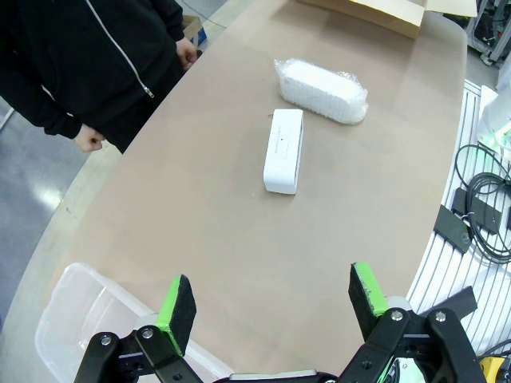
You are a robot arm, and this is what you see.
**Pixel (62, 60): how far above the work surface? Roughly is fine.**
Measured up from the work surface, pixel (62, 60) is at 6 inches.

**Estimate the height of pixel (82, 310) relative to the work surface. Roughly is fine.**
Pixel (82, 310) is 1 inch above the work surface.

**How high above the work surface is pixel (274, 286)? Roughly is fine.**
Relative to the work surface, the height of pixel (274, 286) is 0 inches.

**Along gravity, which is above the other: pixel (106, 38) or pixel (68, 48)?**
The one that's higher is pixel (68, 48).

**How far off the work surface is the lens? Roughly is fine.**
The camera is 18 inches above the work surface.

